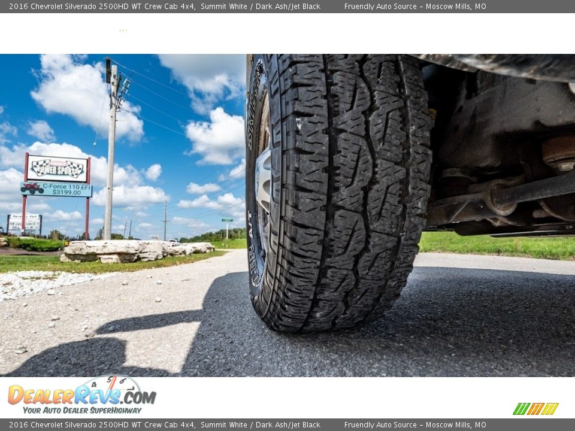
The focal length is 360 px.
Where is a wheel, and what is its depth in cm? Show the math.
Position in the image: (334, 187)
Edges: (317, 330), (346, 57)
Span in the image = sqrt((346 - 317)**2 + (330 - 57)**2) = 275 px
True span ~ 66.0 cm
Depth = focal length * true span / span in the image = 360 * 66.0 / 275 = 86.4 cm
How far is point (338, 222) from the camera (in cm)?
85.8
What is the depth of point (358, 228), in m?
0.869
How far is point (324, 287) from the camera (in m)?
0.915
